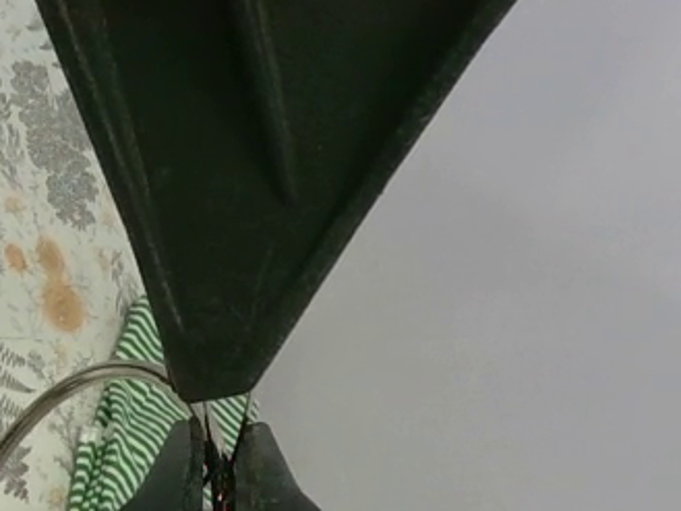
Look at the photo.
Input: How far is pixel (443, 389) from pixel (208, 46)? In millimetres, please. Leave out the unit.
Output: 673
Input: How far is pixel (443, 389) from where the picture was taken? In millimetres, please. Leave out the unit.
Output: 753
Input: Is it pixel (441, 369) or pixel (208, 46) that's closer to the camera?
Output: pixel (208, 46)
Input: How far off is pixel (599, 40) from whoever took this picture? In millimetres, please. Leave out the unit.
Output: 758
